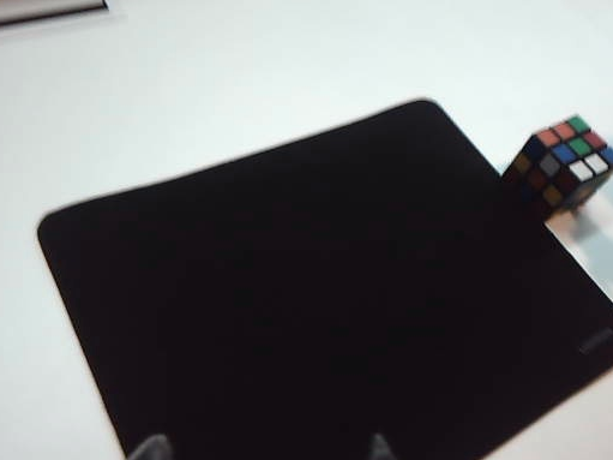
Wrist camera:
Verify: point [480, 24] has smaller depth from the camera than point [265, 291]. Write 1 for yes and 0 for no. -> 0
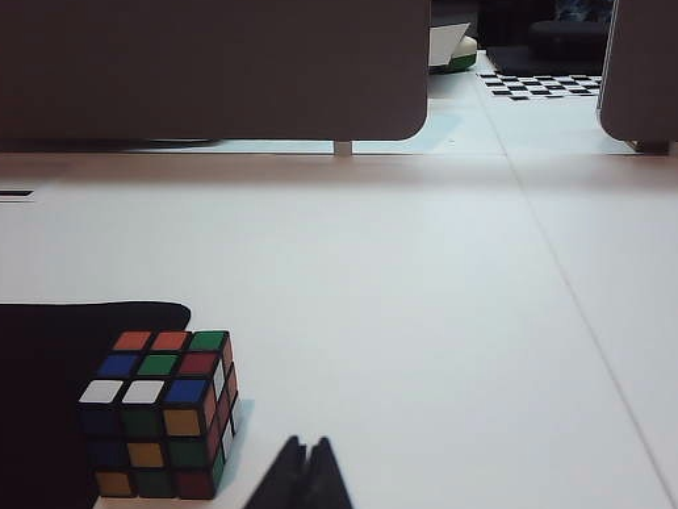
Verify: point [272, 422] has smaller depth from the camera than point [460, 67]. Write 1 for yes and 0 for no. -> 1
